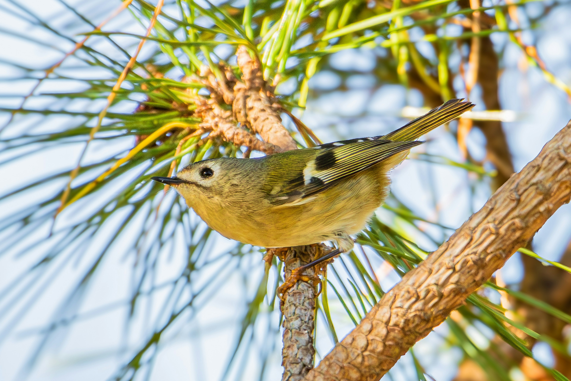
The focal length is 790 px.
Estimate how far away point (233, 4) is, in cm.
24.2
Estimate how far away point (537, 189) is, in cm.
15.4
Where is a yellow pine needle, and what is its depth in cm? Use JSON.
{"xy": [127, 158], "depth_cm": 18.7}
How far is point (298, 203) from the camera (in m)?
0.223
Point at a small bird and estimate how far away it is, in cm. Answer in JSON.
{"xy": [304, 188], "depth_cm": 22.9}
